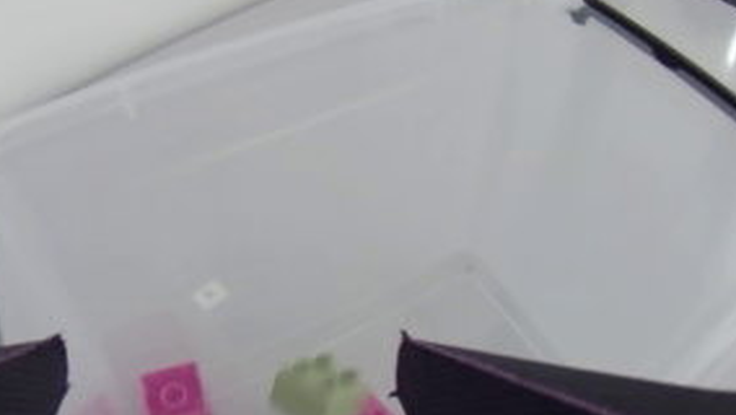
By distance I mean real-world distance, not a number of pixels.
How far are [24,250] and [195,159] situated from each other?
0.075 metres

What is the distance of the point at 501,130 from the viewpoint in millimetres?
320

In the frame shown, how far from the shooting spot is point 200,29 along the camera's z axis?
566mm

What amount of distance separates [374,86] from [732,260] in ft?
0.604

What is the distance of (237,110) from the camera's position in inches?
8.72

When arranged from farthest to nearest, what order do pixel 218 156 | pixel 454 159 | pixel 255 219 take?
pixel 454 159 → pixel 255 219 → pixel 218 156

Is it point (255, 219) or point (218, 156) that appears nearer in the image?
point (218, 156)

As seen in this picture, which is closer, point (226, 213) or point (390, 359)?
point (226, 213)

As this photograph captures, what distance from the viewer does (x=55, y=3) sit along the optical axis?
427 mm

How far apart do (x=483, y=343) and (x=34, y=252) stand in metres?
0.245

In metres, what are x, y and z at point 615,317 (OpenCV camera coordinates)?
(0.148, 0.063, 0.322)

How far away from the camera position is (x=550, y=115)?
0.297m

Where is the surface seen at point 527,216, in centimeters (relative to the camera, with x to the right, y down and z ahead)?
(9.4, 0.5, 33.8)

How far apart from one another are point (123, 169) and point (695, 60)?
632 millimetres

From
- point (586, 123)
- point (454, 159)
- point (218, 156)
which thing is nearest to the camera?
point (218, 156)

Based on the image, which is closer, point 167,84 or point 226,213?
point 167,84

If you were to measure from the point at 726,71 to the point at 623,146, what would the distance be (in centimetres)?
45.5

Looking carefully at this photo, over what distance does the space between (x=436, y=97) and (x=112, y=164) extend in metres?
0.155

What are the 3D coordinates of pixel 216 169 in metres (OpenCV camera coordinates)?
(-0.060, -0.015, 0.229)

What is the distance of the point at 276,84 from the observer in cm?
22.7

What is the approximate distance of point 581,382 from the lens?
7.0 cm

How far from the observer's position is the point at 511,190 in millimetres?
338

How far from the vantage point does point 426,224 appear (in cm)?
33.4
